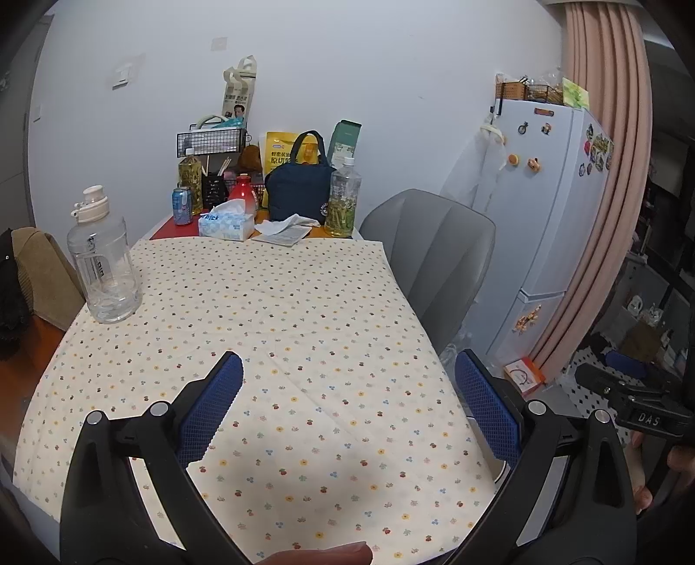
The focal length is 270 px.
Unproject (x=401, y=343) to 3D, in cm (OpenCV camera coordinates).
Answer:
(9.0, 10.8, 42.8)

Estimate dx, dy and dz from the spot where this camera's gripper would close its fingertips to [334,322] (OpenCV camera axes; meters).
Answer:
(-0.021, 0.040, 0.322)

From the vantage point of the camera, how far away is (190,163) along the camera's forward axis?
28.05 inches

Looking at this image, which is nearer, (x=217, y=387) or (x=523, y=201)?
(x=217, y=387)

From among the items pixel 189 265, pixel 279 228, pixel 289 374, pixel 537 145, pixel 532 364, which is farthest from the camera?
pixel 532 364

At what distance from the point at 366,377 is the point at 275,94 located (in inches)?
41.43

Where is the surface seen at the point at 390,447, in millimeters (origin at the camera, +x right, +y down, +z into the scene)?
(51, 199, 267)

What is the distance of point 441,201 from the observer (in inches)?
33.41

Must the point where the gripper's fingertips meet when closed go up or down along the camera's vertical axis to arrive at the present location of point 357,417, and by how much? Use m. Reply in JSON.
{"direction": "down", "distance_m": 0.138}

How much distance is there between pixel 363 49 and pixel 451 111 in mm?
505

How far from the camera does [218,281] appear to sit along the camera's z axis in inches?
19.42

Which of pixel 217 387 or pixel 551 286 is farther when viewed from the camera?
pixel 551 286

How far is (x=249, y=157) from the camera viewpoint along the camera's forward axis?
3.007 feet

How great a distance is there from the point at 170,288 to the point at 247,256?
0.20 meters

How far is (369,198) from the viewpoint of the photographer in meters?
1.19

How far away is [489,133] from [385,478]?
1407 mm

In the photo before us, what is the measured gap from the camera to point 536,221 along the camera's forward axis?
90.4 centimetres

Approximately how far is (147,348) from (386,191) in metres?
1.12

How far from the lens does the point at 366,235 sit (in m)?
0.93

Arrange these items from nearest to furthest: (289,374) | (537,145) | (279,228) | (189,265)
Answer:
(289,374), (189,265), (279,228), (537,145)

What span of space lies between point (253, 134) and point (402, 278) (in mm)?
821

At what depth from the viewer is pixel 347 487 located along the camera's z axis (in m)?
0.22

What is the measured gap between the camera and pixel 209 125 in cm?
79.8

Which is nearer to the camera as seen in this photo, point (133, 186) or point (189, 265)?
point (189, 265)

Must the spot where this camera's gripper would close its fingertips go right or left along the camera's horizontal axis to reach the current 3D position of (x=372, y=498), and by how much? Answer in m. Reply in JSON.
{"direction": "right", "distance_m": 0.027}

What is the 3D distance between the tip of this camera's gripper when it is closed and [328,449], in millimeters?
202

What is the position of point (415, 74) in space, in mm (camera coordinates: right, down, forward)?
(304, -906, 908)
